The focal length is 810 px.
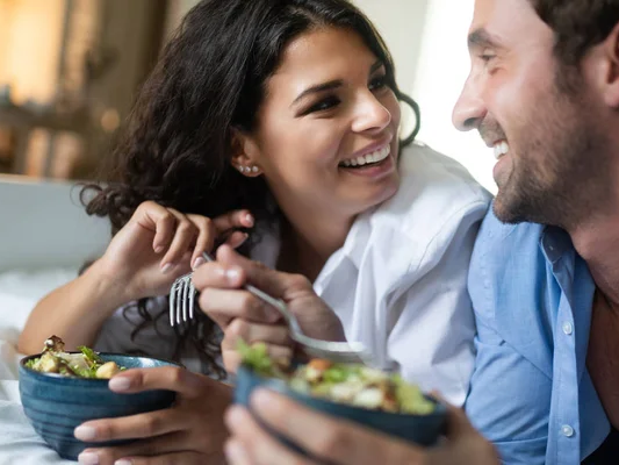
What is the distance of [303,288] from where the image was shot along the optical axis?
0.79m

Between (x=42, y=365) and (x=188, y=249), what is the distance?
0.42 meters

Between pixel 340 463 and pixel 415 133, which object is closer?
pixel 340 463

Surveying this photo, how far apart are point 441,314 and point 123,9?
3042mm

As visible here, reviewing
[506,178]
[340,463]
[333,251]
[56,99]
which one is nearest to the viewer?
[340,463]

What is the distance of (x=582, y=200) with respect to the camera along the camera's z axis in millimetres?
1067

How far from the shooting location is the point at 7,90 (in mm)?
3826

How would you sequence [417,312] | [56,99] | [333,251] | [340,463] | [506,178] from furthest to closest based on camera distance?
[56,99] → [333,251] → [417,312] → [506,178] → [340,463]

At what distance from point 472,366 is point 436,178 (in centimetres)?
34

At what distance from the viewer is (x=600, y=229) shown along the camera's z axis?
1.10 meters

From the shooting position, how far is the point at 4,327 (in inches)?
63.0

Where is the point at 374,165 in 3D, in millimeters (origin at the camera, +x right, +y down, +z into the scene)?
(114, -117, 1424)

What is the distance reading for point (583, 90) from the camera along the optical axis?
103 centimetres

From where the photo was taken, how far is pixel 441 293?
1.33 metres

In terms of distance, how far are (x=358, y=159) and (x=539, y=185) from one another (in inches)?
16.9

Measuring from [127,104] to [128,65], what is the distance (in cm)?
19

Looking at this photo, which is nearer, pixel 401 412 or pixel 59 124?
pixel 401 412

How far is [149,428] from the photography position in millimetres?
958

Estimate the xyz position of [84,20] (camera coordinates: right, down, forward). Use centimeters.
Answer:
(-106, -100, 384)

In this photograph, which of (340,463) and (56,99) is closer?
(340,463)

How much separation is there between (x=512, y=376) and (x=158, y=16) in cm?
314

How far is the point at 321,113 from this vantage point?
4.63 feet

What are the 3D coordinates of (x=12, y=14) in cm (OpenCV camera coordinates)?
(-138, -101, 380)
